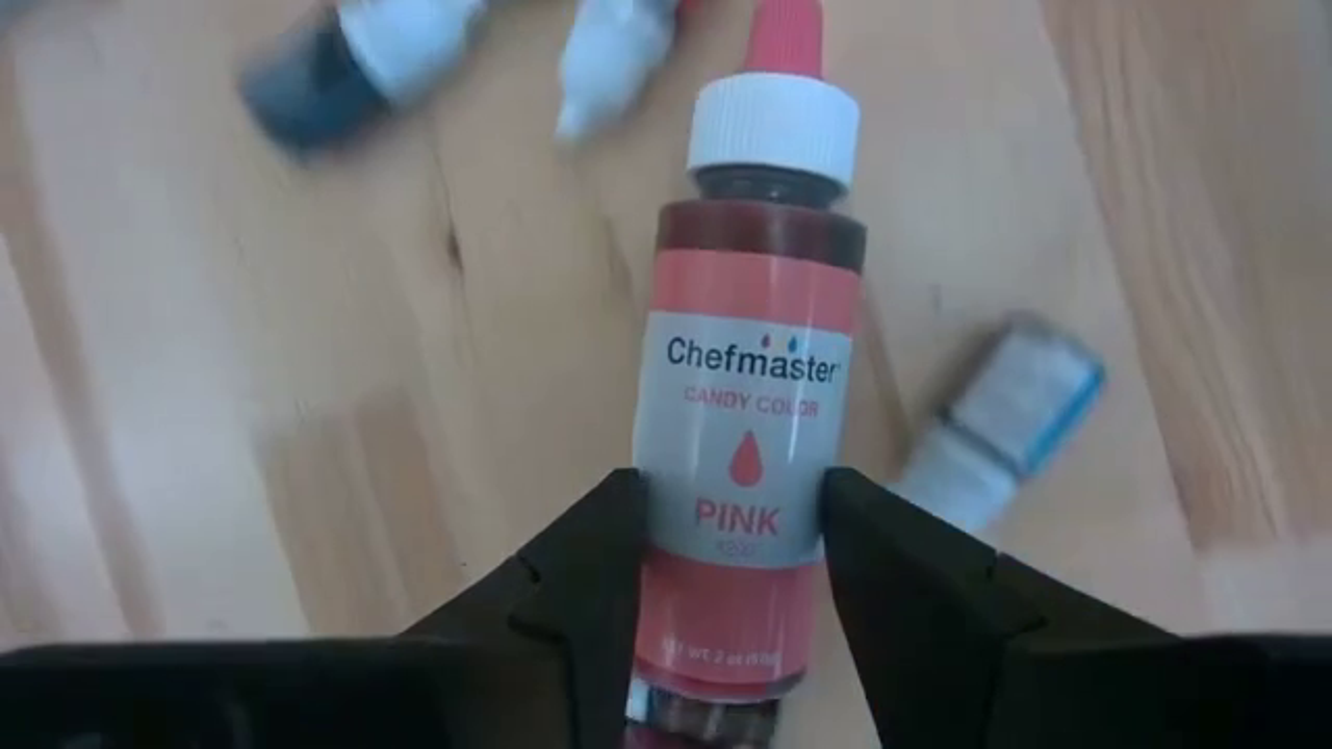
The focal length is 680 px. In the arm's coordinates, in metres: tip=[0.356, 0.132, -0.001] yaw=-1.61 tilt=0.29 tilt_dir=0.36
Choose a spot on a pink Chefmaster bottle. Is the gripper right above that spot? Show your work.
Pink Chefmaster bottle: at (744, 406)
Spot straight below the gripper: (733, 492)
Error right in the image ≈ 0.001 m
Error up in the image ≈ 0.015 m
Image right, in the arm's axes = (cos(yaw), sin(yaw)) = (cos(-1.61), sin(-1.61)) = (-0.039, -0.999)
Image up, in the arm's axes = (-sin(yaw), cos(yaw)) = (0.999, -0.039)
Move = error right × image right + error up × image up = 0.001 × (-0.039, -0.999) + 0.015 × (0.999, -0.039) = (0.015, -0.002) m
New position = tip + move = (0.356, 0.132) + (0.015, -0.002) = (0.371, 0.130) m
Distance to move = √(0.015² + (-0.002)²) = 0.015 m
Lined up (within 0.02 m)? 0.015 < 0.02, so yes
